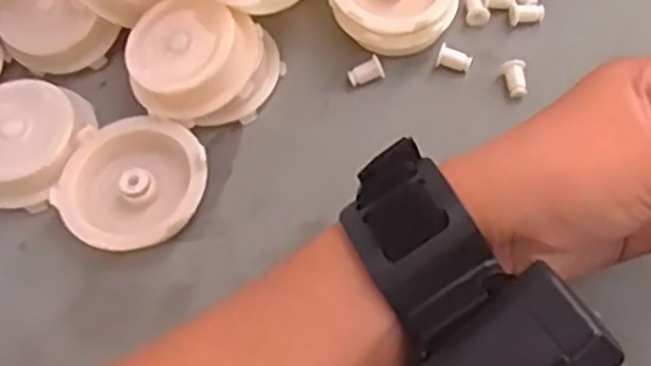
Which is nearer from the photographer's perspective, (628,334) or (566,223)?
(566,223)

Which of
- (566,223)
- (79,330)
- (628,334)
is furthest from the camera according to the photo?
(79,330)

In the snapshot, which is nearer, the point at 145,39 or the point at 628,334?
the point at 628,334

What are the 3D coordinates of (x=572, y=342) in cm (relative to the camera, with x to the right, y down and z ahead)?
(6.8, 4.4, 20.1)

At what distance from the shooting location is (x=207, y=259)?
0.319 m

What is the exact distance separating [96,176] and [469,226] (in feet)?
0.578

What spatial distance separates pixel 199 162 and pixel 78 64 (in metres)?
0.088

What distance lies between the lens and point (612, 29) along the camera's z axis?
344 mm

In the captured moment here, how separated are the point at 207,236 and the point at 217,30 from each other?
0.285 ft

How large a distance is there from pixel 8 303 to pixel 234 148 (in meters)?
0.109

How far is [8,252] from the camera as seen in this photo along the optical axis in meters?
0.333

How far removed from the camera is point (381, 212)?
23.7cm

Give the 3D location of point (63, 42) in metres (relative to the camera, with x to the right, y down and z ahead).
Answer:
(-0.117, -0.064, 0.350)

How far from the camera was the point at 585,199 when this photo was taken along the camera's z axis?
0.223m

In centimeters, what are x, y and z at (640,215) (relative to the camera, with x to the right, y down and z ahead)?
(9.8, 1.0, 22.3)

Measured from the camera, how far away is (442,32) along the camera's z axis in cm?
33.5

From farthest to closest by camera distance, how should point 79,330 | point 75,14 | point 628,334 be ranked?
1. point 75,14
2. point 79,330
3. point 628,334

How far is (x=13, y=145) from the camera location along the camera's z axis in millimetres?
333

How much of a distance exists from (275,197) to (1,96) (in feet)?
0.419

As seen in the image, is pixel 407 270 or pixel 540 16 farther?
pixel 540 16

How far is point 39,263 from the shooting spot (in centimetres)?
32.9

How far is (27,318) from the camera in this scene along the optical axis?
12.69 inches

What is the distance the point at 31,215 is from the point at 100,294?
1.94 inches
